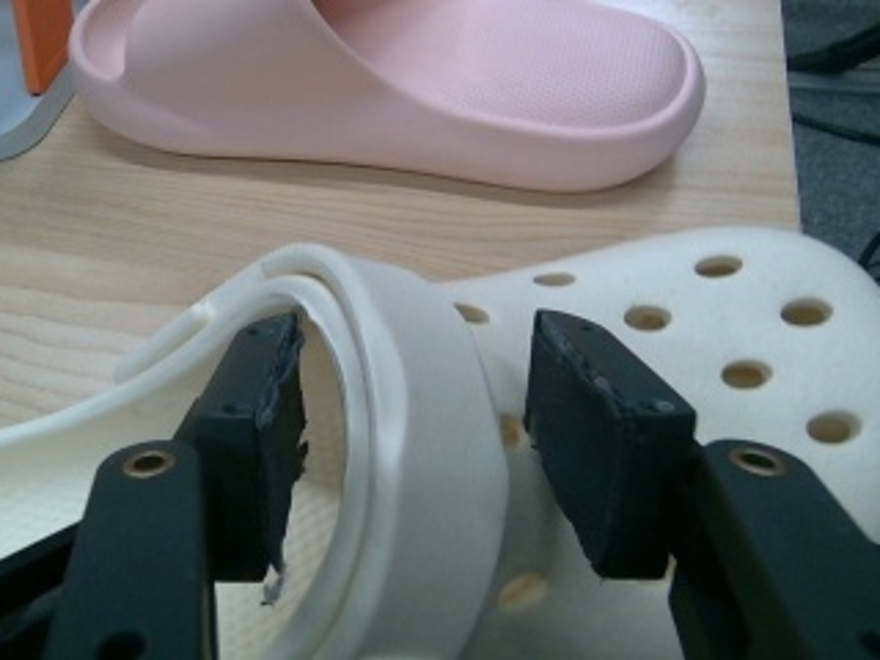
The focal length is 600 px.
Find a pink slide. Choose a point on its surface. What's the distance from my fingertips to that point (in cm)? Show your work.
Where the fingertips would meet: pixel (414, 375), depth ≈ 11.2 cm
Pink slide: pixel (537, 94), depth ≈ 21.8 cm
Forward = object depth - fingertip depth = 21.8 - 11.2 = 10.6 cm
Right of the fingertips ≈ 5.4 cm
Down from the fingertips ≈ -9.5 cm
Straight-line distance = sqrt(forward^2 + right^2 + down^2) = sqrt(10.6^2 + 5.4^2 + (-9.5)^2) = 15.2 cm
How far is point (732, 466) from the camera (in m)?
0.068
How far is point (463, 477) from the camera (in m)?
0.096
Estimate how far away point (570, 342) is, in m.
0.090
